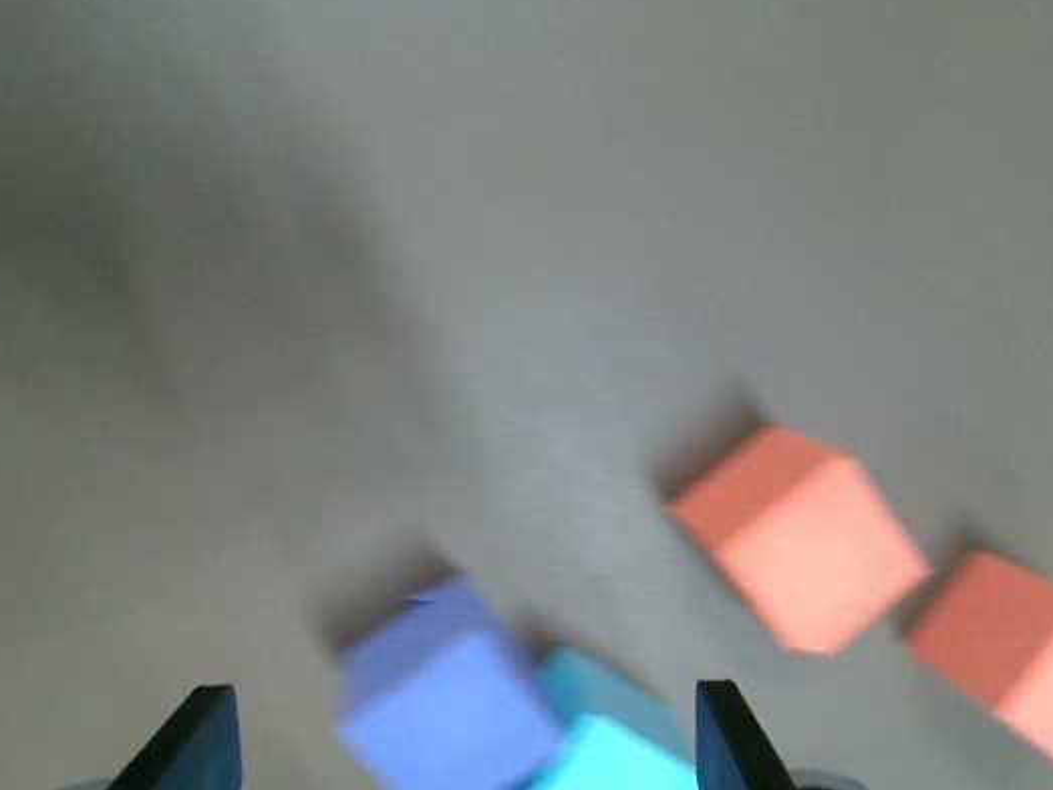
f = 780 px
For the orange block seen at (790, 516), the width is 86 mm.
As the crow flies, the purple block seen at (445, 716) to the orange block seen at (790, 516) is 145 mm.
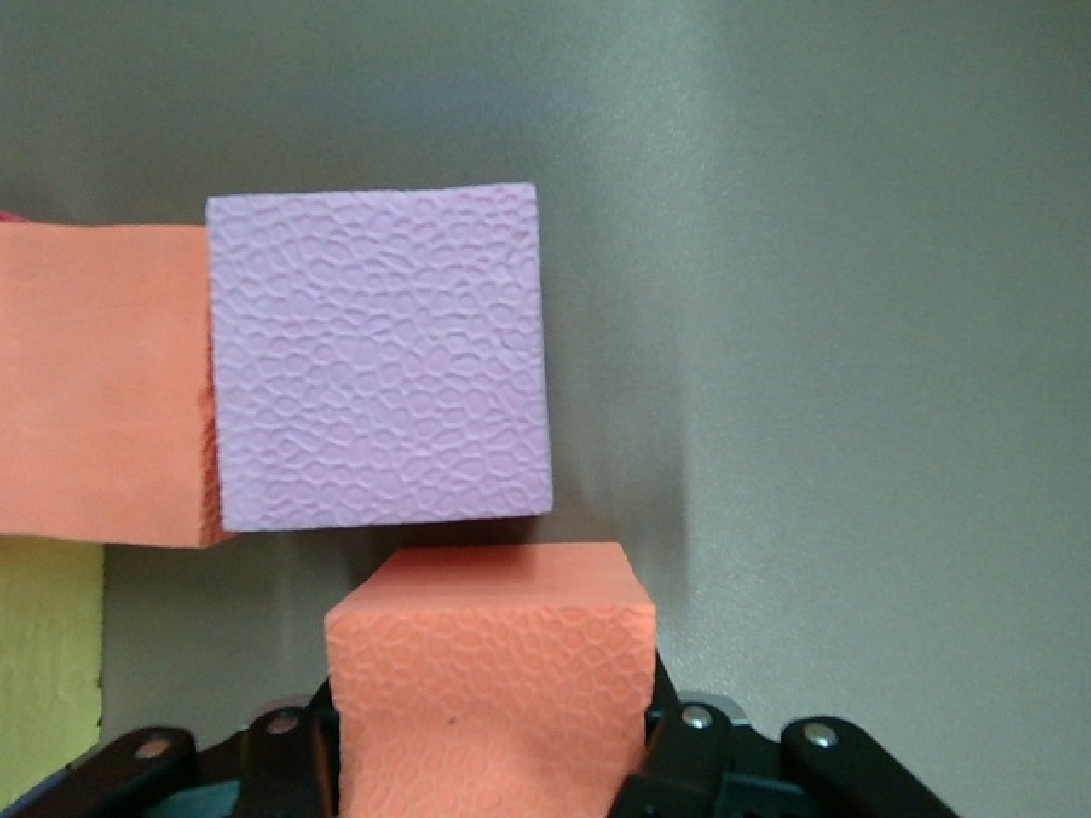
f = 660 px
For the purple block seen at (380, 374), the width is 58 mm.
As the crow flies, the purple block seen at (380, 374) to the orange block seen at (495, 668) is 55 mm.
